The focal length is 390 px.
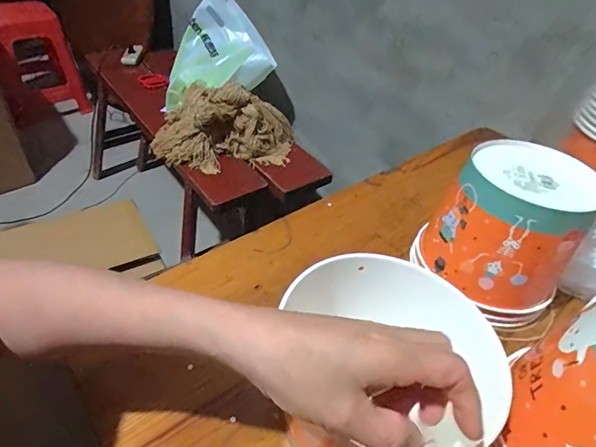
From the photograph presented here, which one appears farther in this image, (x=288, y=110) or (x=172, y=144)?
(x=288, y=110)

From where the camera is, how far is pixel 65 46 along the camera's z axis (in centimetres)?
177.6

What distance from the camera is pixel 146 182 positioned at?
164.6cm

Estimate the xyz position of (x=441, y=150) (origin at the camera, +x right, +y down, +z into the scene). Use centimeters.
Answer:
(25.8, -13.2, 73.9)

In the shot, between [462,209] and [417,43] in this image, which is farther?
[417,43]

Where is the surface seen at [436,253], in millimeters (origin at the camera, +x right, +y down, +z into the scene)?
(163, 35, 483)

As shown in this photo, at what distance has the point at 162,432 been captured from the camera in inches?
13.64

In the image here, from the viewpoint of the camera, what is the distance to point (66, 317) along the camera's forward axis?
0.243 meters

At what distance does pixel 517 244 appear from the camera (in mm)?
409

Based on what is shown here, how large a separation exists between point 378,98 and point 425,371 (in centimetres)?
93.5

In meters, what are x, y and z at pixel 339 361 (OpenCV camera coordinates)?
(0.021, 0.071, 0.205)

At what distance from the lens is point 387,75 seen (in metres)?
1.004

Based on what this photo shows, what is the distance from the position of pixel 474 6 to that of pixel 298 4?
476 mm

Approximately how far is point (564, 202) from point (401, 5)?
2.265ft

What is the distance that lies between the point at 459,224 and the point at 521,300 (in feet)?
0.370

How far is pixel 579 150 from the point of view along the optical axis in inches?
24.12

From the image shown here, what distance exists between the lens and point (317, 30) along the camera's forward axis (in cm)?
110.1

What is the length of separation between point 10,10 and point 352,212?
2104mm

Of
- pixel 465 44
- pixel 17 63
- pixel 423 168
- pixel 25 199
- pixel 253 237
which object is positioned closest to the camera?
pixel 253 237

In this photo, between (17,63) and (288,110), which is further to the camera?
(17,63)

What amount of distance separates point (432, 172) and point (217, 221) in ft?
1.660

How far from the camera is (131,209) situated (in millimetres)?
935

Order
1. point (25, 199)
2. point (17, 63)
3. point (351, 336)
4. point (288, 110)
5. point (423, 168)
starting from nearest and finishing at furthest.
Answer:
point (351, 336) → point (423, 168) → point (288, 110) → point (25, 199) → point (17, 63)
